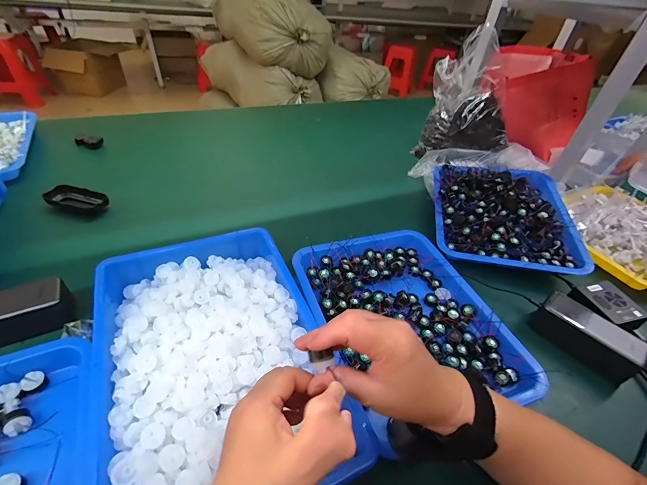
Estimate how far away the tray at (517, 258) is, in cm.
67.1
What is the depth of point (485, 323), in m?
0.446
